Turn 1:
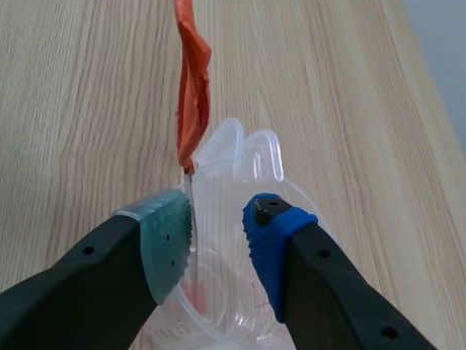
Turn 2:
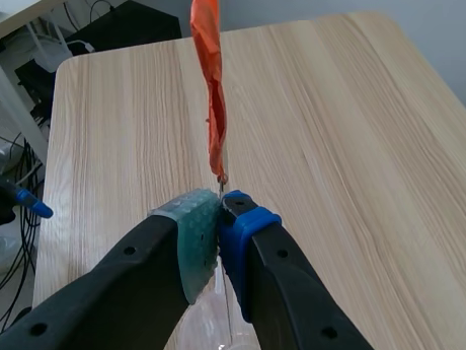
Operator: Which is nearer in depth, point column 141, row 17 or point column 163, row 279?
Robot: It's point column 163, row 279.
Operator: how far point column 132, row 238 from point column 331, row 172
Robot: Looks like 0.442 m.
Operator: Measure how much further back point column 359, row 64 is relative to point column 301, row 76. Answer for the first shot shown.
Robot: Point column 359, row 64 sits 0.070 m further back.
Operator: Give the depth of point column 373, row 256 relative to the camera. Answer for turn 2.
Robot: Approximately 0.430 m.
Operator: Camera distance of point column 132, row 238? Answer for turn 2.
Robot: It's about 0.094 m away.
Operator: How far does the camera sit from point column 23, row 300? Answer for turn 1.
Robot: It's 0.070 m away.
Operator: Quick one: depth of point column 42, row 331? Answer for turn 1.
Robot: 0.069 m.
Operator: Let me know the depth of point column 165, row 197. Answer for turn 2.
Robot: That's 0.508 m.
